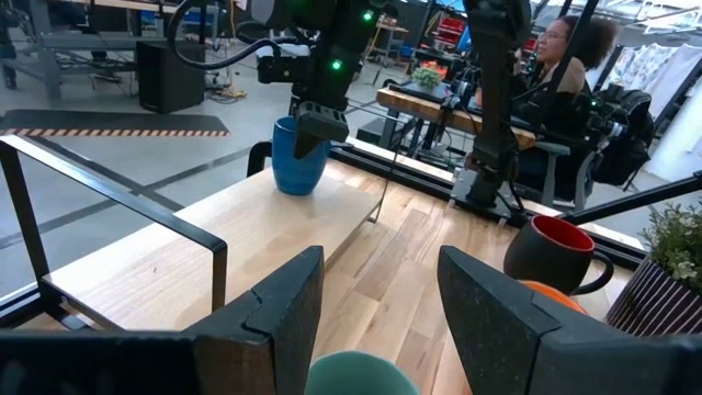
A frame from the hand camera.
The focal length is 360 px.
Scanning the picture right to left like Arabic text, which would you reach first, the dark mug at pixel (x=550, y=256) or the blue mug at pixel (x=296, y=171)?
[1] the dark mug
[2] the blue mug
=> 1
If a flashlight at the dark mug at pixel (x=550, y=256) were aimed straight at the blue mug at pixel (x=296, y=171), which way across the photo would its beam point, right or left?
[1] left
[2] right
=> 1
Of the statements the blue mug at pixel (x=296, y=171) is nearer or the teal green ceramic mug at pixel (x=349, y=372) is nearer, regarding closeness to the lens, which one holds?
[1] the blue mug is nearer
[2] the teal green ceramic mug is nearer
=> 2
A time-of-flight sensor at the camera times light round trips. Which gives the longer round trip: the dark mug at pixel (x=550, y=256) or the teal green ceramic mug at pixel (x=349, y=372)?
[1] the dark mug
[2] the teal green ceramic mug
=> 1
